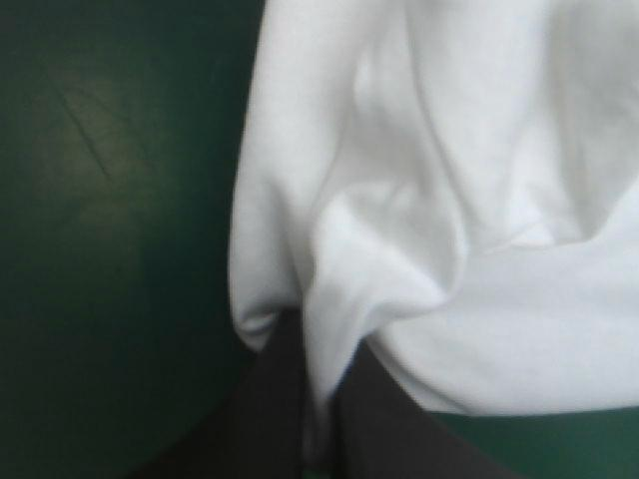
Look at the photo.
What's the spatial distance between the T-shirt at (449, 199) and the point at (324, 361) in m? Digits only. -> 0.050
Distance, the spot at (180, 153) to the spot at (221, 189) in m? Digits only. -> 0.011
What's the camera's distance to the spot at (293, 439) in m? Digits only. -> 0.068
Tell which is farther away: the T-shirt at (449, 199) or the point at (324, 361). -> T-shirt
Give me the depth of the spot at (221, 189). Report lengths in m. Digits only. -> 0.107
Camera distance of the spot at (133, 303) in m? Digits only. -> 0.113
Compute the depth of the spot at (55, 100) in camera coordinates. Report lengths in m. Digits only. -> 0.101
